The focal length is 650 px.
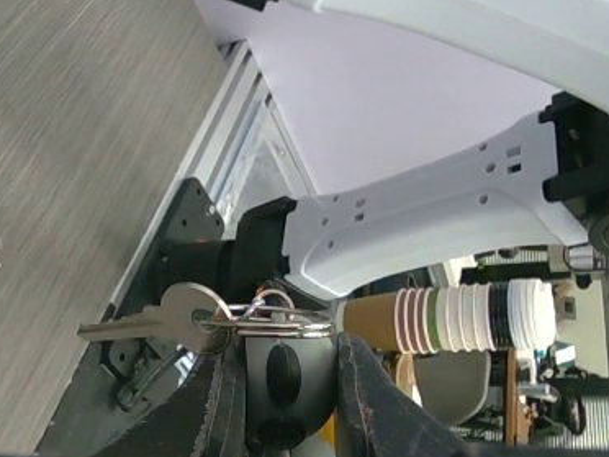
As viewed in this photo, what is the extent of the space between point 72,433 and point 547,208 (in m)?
0.339

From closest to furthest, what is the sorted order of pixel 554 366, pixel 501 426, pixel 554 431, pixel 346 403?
pixel 346 403
pixel 501 426
pixel 554 366
pixel 554 431

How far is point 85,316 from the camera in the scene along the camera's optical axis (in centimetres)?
45.7

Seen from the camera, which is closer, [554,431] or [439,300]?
[439,300]

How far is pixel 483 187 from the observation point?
0.383 metres

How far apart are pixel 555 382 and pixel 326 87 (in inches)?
120.78

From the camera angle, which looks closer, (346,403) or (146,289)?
(346,403)

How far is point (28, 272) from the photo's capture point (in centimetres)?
41.4

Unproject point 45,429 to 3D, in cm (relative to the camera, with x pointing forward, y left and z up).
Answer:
(41.0, 16.9, -13.1)

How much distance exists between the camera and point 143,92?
1.796 ft

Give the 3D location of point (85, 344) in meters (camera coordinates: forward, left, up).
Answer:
(0.453, 0.156, -0.083)

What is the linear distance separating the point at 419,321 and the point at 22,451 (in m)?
0.553

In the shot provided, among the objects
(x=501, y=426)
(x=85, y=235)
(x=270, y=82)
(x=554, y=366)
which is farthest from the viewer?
(x=554, y=366)

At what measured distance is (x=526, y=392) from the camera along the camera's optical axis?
3.014 m

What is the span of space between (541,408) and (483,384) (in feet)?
4.197

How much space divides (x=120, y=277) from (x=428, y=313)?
46.1cm

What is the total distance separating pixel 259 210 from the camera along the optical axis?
48.6 cm

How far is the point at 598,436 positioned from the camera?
409.0 centimetres

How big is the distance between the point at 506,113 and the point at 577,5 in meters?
0.491

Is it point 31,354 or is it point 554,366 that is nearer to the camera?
point 31,354

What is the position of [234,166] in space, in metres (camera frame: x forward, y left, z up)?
(0.677, 0.073, 0.064)

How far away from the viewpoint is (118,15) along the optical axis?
1.732 feet

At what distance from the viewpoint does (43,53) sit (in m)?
0.447
